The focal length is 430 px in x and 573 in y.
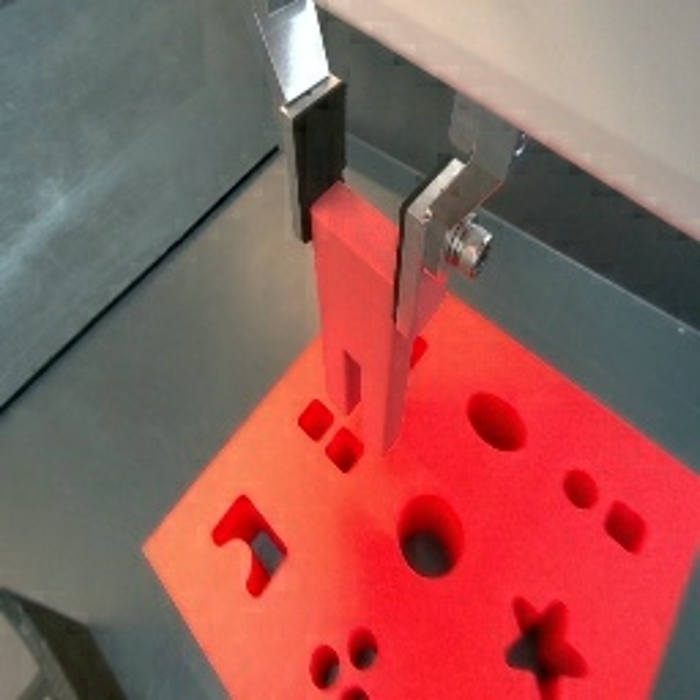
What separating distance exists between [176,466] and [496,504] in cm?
22.4

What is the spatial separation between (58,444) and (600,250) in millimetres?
455

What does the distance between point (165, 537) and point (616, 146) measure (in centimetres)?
25.2

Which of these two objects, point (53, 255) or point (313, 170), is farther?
point (53, 255)

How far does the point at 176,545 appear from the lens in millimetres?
241

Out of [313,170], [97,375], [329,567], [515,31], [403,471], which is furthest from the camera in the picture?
[97,375]

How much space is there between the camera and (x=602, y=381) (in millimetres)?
321

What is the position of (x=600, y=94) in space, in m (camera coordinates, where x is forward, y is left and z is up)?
(0.061, -0.037, 0.028)

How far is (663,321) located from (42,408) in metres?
0.508

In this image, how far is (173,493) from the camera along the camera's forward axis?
30.8 cm

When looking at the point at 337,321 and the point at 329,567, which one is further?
the point at 329,567

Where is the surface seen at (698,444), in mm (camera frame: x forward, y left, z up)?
(293, -247, -49)

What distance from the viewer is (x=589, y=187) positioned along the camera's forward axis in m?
0.335

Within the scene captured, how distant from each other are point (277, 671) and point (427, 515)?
0.105 m

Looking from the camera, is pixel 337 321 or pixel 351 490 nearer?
pixel 337 321

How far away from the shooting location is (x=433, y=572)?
0.265 m

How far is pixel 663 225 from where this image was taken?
312 millimetres

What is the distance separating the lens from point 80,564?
290 mm

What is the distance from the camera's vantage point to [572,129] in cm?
6.6

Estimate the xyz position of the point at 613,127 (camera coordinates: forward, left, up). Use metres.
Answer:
(0.062, -0.040, 0.024)

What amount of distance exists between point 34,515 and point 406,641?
276 millimetres

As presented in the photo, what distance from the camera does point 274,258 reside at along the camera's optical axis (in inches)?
15.93

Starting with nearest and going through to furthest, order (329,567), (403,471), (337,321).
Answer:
(337,321)
(329,567)
(403,471)
